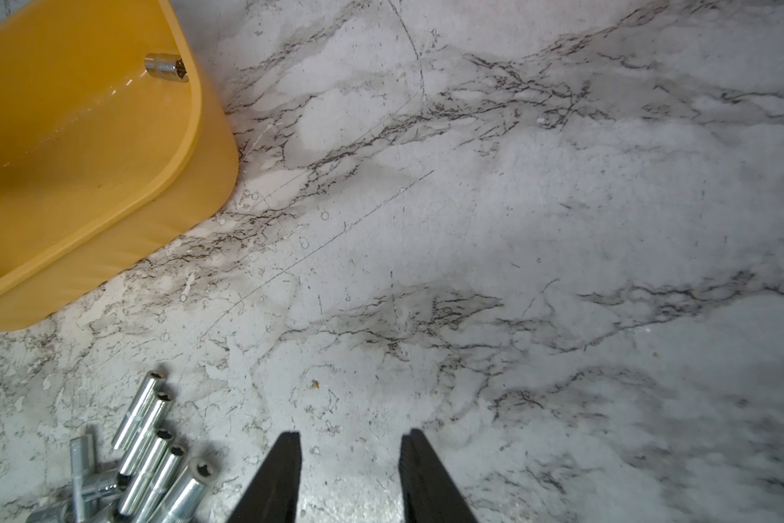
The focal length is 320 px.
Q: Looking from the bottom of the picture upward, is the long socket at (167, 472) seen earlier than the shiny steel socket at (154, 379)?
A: Yes.
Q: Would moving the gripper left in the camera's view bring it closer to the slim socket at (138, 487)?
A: Yes.
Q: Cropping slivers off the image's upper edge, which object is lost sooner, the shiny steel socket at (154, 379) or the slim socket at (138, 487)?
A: The shiny steel socket.
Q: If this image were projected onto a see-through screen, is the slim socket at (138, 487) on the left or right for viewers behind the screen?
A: Right.
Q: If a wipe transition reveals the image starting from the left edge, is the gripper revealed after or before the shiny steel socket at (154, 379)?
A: After.
